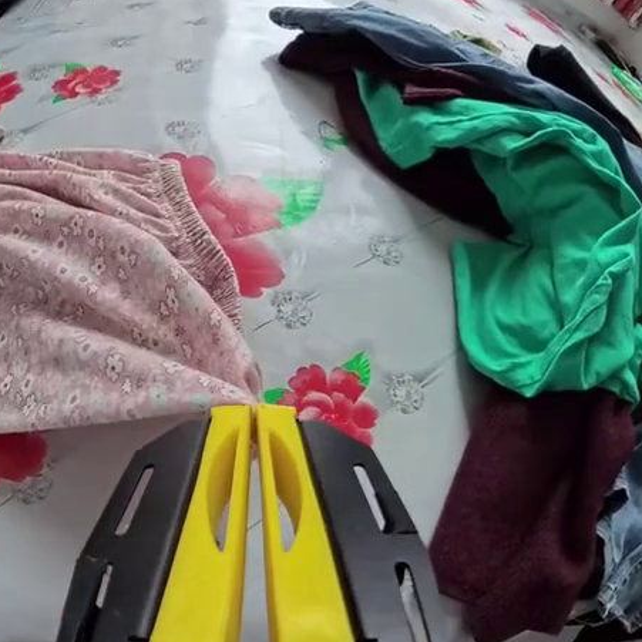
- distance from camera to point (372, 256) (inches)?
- 15.9 in
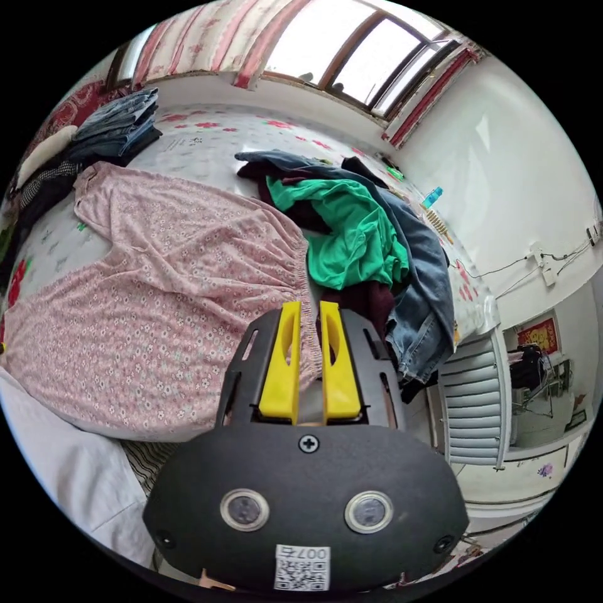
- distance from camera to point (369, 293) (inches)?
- 13.5 in
